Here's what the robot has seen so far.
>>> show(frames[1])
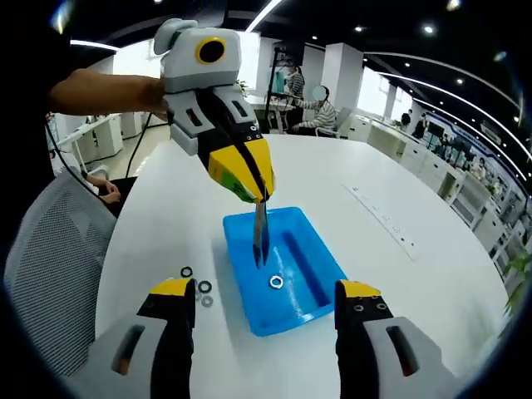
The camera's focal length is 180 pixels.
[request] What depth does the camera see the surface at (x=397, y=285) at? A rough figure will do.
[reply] 22 cm.
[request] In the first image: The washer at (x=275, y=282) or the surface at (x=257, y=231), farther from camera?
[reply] The washer at (x=275, y=282).
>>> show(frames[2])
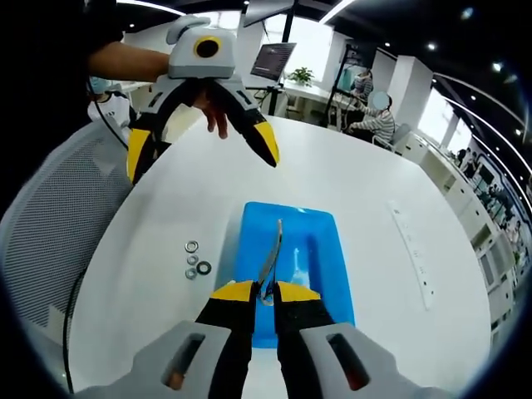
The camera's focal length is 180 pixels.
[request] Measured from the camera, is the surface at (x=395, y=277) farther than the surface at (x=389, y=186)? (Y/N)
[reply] N.
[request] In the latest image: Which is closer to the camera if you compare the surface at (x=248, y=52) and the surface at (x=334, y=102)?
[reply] The surface at (x=248, y=52).
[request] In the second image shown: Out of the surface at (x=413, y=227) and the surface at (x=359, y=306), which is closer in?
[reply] The surface at (x=359, y=306).
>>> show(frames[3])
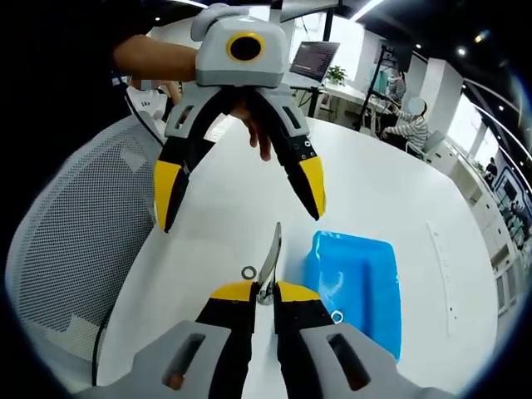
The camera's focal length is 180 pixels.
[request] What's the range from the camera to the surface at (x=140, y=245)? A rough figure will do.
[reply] 23 cm.
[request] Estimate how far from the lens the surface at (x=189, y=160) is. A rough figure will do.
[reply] 12 cm.
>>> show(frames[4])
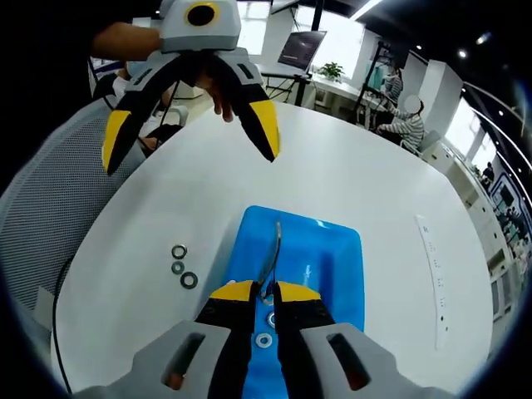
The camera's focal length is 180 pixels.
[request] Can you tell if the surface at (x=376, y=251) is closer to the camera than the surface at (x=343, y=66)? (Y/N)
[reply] Y.
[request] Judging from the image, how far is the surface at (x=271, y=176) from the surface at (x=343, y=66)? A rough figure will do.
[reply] 411 cm.
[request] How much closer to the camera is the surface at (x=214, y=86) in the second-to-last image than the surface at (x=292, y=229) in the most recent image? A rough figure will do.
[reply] 5 cm.
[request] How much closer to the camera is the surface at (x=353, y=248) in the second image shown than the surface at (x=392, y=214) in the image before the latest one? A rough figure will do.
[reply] 5 cm.
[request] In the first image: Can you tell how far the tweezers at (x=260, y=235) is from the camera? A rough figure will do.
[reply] 15 cm.
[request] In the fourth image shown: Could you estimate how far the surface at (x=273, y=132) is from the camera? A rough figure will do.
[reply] 12 cm.
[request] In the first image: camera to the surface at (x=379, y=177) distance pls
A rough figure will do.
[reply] 56 cm.
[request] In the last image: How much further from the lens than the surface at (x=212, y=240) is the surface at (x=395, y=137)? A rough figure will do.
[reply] 127 cm.
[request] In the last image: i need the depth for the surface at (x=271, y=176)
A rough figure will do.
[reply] 29 cm.
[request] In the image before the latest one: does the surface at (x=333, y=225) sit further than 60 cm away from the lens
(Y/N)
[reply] N.
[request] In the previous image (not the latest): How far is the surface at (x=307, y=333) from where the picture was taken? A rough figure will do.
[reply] 5 cm.
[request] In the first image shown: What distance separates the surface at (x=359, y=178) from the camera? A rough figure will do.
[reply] 52 cm.
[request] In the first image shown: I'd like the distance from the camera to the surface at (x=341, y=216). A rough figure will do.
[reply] 36 cm.
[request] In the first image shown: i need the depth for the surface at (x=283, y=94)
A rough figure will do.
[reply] 158 cm.
